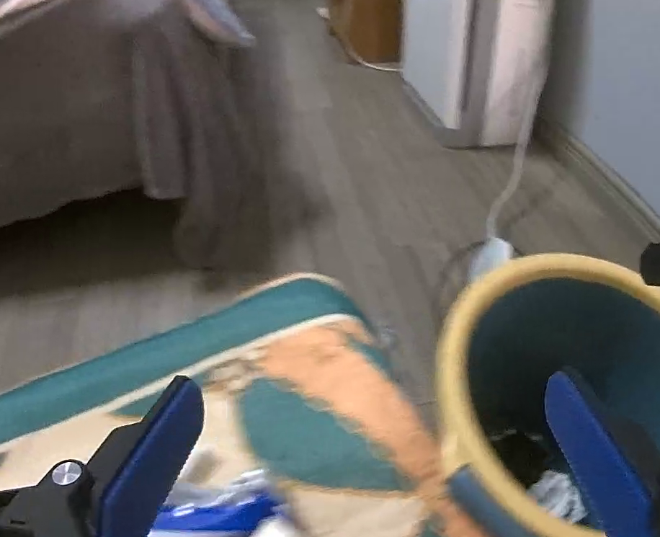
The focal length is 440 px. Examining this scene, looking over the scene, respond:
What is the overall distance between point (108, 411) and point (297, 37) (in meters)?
1.829

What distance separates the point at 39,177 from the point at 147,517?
29.27 inches

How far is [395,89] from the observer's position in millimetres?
1273

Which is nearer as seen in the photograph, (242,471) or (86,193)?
(242,471)

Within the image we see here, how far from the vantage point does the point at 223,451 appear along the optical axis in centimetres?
28.0

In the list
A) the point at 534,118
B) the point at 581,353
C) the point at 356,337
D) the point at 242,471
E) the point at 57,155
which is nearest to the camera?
the point at 242,471

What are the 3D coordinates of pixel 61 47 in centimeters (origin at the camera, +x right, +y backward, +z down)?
(-41.5, -51.9, -32.2)

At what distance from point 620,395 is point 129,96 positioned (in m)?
0.729

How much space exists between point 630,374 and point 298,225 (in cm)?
60.8

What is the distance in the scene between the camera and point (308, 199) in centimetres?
87.7

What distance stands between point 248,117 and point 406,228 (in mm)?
621

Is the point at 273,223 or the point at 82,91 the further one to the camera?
the point at 273,223

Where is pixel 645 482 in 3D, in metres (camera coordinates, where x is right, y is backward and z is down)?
(0.055, -0.057, 0.039)

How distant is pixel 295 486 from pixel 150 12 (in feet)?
1.975

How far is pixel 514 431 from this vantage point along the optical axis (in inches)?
18.24

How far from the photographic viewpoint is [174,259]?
30.36 inches

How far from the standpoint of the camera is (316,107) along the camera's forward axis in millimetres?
1187

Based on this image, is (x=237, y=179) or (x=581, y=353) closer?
(x=581, y=353)

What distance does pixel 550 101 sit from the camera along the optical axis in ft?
3.114

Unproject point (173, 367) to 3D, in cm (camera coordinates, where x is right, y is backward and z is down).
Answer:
(-12.1, -32.1, 7.5)

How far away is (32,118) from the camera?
569 millimetres

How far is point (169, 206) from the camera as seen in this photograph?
88.5 centimetres

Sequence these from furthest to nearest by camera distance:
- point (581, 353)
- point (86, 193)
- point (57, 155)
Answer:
point (86, 193)
point (57, 155)
point (581, 353)
